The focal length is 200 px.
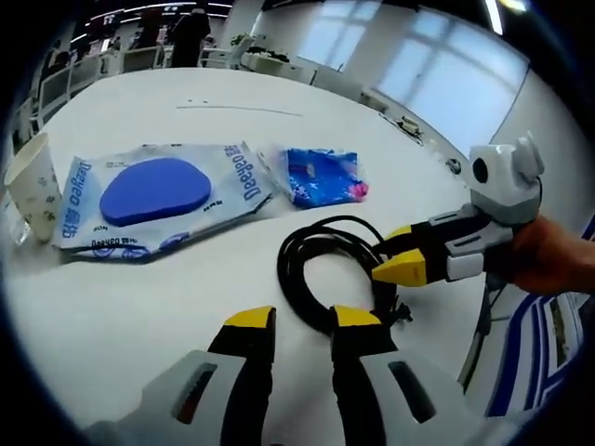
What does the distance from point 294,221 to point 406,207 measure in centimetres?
22.5

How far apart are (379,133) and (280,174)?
2.059ft

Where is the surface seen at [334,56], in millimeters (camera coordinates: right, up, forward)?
(545, 2883, 2497)

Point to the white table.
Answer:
(139, 307)

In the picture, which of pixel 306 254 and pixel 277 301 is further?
pixel 306 254

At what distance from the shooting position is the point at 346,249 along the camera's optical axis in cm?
18.2

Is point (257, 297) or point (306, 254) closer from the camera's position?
point (257, 297)

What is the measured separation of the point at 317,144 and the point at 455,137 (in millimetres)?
2266

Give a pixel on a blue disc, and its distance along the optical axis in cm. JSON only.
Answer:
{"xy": [149, 193], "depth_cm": 12.5}

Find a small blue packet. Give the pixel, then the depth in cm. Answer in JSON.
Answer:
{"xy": [321, 177], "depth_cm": 23.8}

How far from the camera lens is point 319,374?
101mm

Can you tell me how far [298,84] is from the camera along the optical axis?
0.83 metres

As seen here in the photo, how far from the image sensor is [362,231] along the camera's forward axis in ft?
0.70

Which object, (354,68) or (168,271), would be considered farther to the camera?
(354,68)

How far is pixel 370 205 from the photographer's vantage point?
25.9cm

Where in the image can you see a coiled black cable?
[327, 271]

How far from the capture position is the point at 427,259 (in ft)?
0.42

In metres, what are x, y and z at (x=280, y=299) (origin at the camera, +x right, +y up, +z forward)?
(-0.016, -0.055, 0.130)

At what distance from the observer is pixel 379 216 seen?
0.822 ft

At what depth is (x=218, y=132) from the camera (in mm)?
245

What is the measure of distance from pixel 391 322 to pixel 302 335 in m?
0.08

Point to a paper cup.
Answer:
[30,186]
